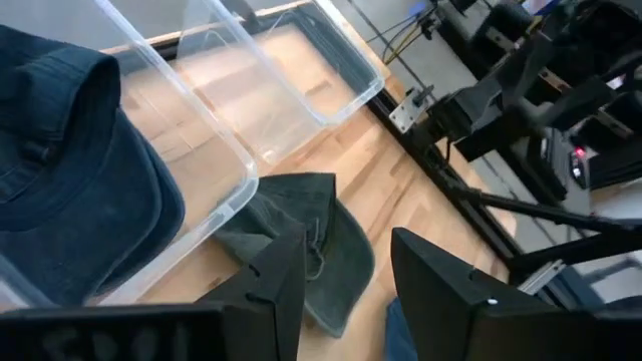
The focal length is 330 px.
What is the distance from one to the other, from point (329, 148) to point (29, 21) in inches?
15.81

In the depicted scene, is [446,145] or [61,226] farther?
[446,145]

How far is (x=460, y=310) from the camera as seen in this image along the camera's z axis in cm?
6.4

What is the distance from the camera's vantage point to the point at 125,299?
0.649 ft

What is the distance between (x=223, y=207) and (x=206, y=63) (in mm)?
262

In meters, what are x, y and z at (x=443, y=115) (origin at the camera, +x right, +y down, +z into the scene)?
(0.226, -0.128, 0.610)

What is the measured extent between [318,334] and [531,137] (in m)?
0.89

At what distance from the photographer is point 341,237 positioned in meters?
0.46

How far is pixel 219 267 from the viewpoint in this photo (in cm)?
37.9

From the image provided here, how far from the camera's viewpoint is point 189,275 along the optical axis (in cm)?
35.7

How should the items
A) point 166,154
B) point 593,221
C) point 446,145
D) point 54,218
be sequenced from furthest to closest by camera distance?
point 446,145 > point 593,221 > point 166,154 > point 54,218

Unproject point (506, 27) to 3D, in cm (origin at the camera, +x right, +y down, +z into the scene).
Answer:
(19.3, -16.5, 34.0)

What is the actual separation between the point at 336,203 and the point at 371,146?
0.713 feet

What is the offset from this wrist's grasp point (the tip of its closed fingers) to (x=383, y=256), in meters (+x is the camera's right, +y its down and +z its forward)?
(0.088, 0.100, 0.424)

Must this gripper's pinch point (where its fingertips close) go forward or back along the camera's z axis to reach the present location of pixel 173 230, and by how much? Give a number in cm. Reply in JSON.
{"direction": "forward", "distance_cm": 22.7}

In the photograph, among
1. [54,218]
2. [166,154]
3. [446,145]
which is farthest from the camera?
[446,145]

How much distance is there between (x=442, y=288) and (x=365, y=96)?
0.39m

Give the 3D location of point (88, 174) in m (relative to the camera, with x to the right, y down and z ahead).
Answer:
(-0.210, -0.008, 0.288)

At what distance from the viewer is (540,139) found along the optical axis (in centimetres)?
92.9

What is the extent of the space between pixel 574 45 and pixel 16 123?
1.655 feet

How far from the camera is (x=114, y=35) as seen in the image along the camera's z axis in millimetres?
278

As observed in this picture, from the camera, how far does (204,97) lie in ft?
1.55

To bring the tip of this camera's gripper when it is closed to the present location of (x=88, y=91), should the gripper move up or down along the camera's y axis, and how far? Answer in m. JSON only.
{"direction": "up", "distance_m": 0.099}

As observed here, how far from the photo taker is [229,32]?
0.36 m

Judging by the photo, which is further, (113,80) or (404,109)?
(404,109)

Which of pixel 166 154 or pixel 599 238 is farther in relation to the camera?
pixel 599 238

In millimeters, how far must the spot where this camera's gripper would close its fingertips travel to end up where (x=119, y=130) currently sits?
285
